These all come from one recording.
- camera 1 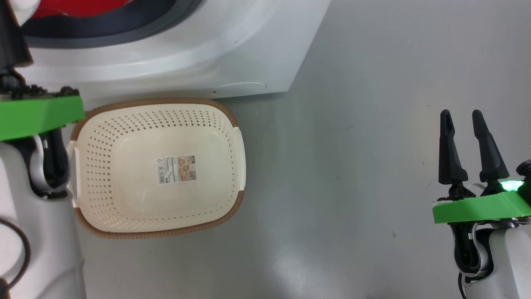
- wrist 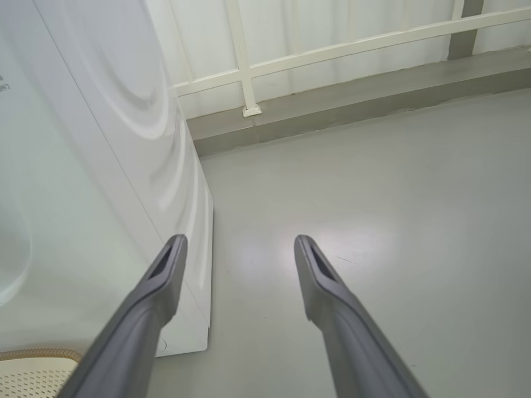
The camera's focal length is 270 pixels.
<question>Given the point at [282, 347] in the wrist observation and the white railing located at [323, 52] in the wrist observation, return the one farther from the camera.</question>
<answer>white railing located at [323, 52] in the wrist observation</answer>
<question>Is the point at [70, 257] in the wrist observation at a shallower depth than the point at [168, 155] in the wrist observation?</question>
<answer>yes</answer>
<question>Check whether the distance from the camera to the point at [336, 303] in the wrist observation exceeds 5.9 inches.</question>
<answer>no</answer>
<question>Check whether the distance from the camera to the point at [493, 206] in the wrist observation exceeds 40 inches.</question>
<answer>no</answer>
